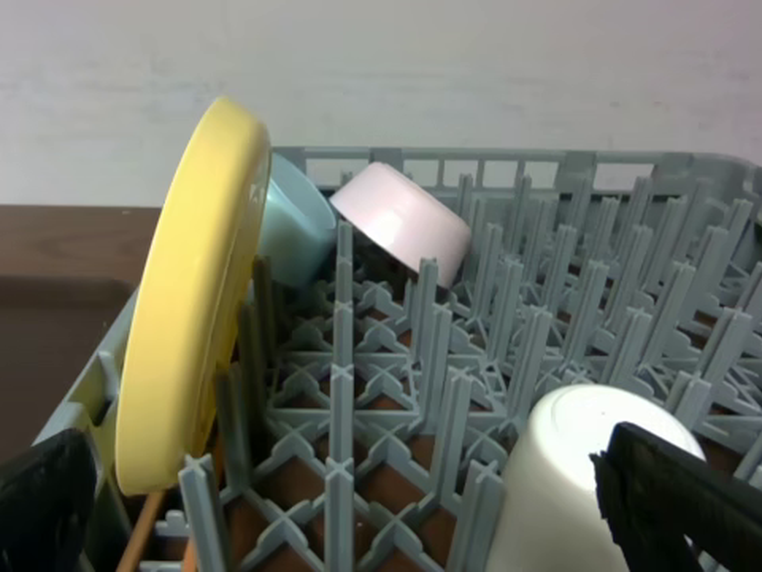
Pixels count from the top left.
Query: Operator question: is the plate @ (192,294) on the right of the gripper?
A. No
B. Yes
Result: A
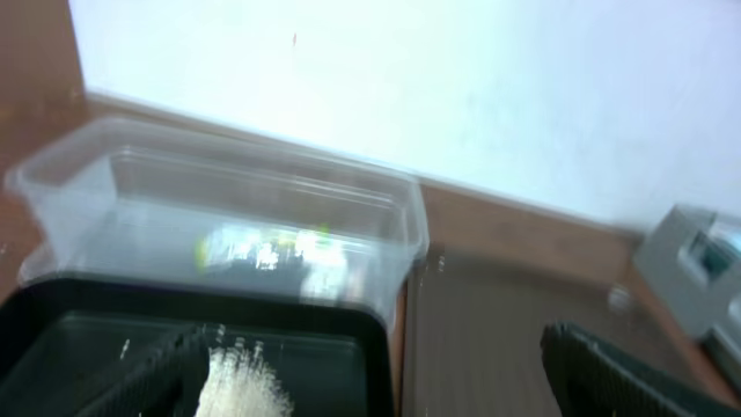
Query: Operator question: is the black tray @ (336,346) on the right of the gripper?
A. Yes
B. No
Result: B
